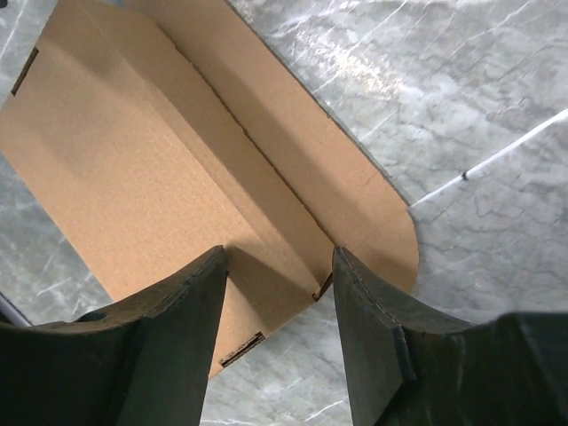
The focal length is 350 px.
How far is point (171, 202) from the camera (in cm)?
15.7
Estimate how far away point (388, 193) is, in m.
0.172
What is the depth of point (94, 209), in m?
0.175
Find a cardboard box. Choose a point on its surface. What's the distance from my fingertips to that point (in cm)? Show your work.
Where the fingertips would meet: at (278, 254), depth ≈ 14.9 cm
Cardboard box: at (158, 157), depth ≈ 15.5 cm
Ahead = object depth - fingertip depth = 15.5 - 14.9 = 0.6 cm
Right of the fingertips ≈ -5.3 cm
Down from the fingertips ≈ -4.2 cm
Total distance = sqrt(ahead^2 + right^2 + down^2) = sqrt(0.6^2 + (-5.3)^2 + (-4.2)^2) = 6.8 cm
